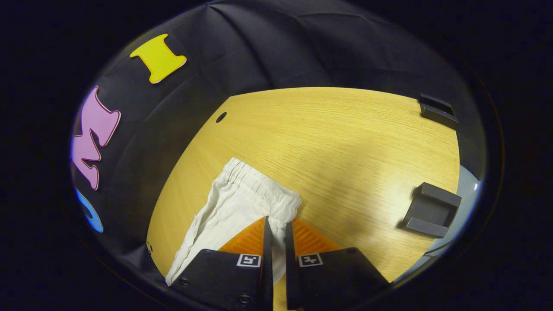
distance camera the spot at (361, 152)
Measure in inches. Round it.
6 in
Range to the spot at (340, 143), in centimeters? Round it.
16 cm
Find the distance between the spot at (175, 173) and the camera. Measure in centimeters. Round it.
42 cm
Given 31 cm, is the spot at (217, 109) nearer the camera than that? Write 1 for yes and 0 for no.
0
